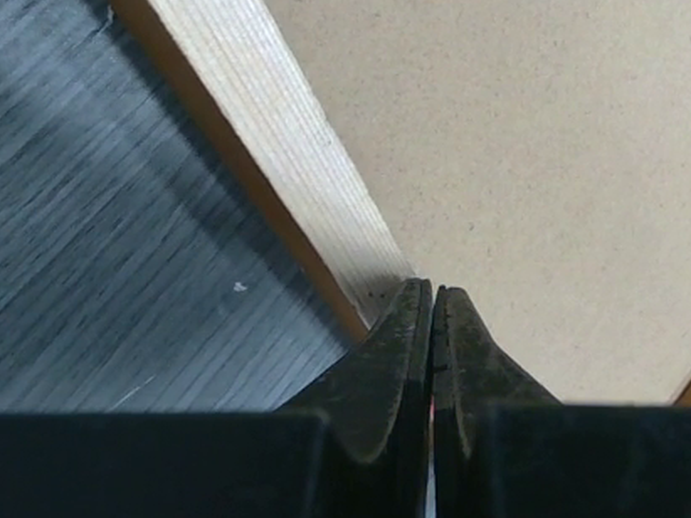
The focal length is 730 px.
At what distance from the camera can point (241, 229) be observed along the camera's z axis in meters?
0.144

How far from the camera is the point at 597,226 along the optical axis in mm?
213

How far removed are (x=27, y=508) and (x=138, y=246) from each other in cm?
10.3

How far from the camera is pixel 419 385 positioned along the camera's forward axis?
94 millimetres

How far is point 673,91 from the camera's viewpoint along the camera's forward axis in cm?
20.8

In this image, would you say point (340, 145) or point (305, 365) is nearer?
point (340, 145)

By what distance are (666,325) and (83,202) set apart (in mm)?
223

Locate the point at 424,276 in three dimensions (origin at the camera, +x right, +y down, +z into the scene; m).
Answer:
(0.019, 0.004, 0.174)

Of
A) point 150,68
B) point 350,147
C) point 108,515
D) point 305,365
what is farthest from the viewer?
point 305,365

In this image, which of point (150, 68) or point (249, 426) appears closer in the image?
point (249, 426)

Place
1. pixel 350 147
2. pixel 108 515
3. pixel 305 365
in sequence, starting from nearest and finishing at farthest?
pixel 108 515 < pixel 350 147 < pixel 305 365

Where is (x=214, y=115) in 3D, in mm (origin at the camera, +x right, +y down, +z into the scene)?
(-21, -24, 122)

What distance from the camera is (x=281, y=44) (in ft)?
0.389

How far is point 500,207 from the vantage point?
18.1cm

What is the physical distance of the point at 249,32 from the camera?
114mm

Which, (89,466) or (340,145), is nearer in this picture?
(89,466)

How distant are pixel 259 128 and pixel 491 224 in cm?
8.0

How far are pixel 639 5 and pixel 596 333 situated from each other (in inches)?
4.25

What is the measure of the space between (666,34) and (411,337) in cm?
14.1

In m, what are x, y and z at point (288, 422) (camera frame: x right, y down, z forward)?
(-0.003, 0.008, 0.036)

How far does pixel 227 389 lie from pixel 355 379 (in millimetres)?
71

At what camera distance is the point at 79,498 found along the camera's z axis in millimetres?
34

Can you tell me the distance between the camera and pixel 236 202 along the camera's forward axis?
141mm
